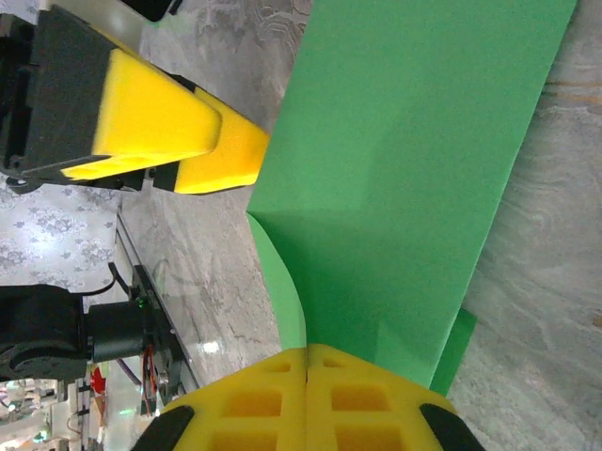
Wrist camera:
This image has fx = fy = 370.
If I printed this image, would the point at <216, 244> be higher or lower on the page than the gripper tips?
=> higher
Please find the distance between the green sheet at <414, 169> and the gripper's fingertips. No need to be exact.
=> 6 cm
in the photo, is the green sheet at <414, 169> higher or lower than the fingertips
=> higher
